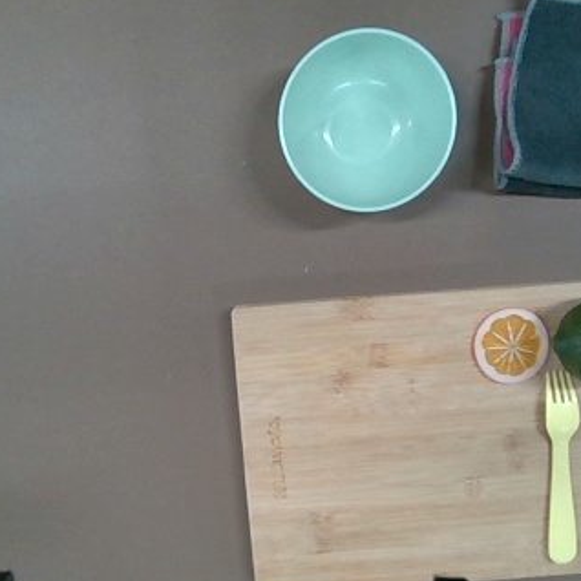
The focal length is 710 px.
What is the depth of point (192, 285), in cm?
54.8
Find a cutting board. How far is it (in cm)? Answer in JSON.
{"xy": [395, 466], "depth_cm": 55.5}
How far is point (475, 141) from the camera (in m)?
0.53
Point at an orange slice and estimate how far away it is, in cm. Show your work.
Pixel: (514, 335)
Edges: (511, 309), (511, 382)
Apparent size = 382 − 309 = 73 px
True size ≈ 5.6 cm
Distance from the camera = focal length × true size / apparent size = 710 × 5.6 / 73 = 54.5 cm
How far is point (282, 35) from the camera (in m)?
0.52
